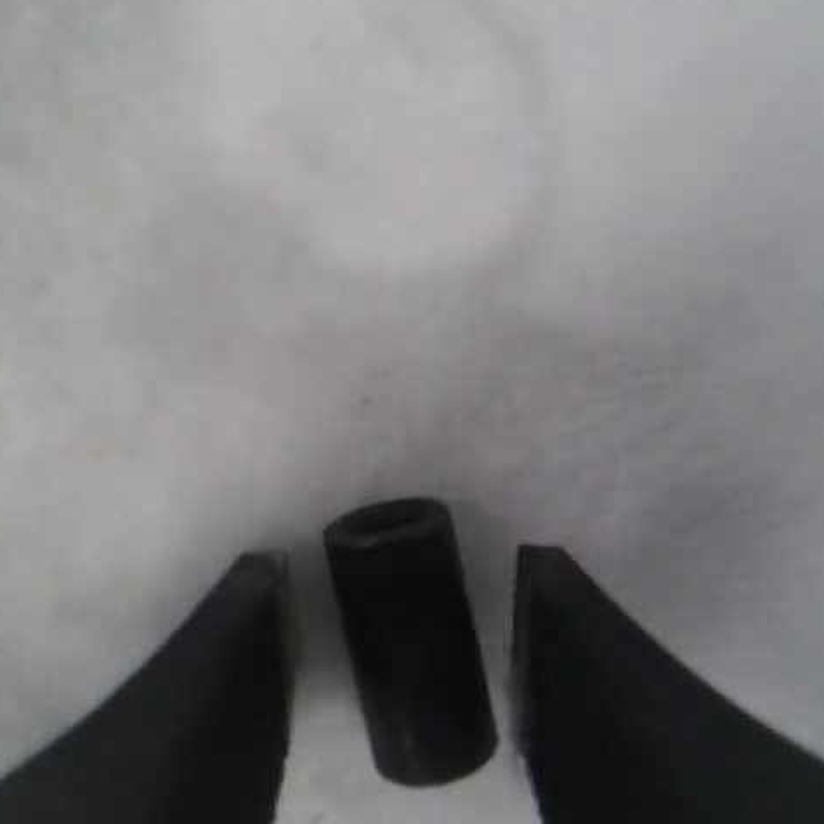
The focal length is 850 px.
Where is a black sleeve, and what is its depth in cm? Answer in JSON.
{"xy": [410, 658], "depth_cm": 11.5}
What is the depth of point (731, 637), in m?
0.141
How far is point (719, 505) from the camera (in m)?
0.139
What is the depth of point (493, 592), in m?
0.131
